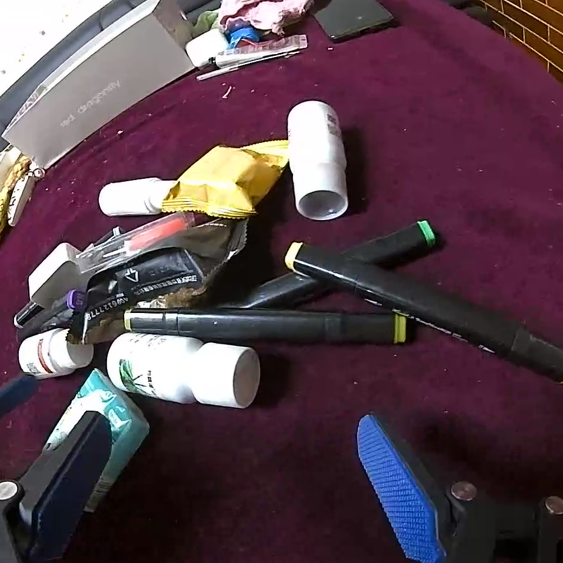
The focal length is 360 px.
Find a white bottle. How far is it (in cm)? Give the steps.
Pixel: (177, 369)
Opposite edges: (179, 402), (187, 337)
Apparent span = sqrt((187 - 179)^2 + (402 - 337)^2) = 65 px
Physical span: about 3.2 cm
Depth = focal length * physical span / apparent span = 360 * 3.2 / 65 = 17.7 cm
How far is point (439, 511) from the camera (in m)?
0.064
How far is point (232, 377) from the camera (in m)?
0.156
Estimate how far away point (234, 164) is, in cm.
21.1
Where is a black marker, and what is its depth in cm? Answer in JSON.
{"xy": [480, 326], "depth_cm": 12.0}
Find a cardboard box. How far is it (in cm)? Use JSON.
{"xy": [137, 55], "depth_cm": 33.6}
